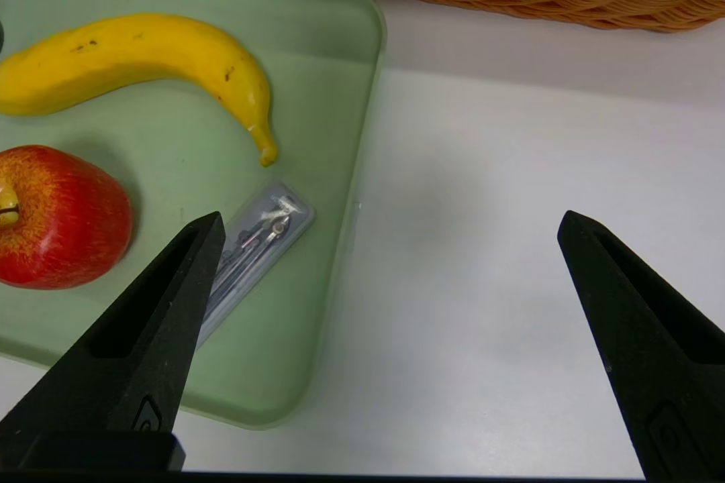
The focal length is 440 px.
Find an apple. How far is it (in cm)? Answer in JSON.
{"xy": [43, 206], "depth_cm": 21.6}
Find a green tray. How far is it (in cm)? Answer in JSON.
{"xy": [153, 131], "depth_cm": 28.6}
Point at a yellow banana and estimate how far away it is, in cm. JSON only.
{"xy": [123, 51], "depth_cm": 25.5}
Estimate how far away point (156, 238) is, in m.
0.28
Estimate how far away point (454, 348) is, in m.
0.25
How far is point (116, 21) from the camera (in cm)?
25.7
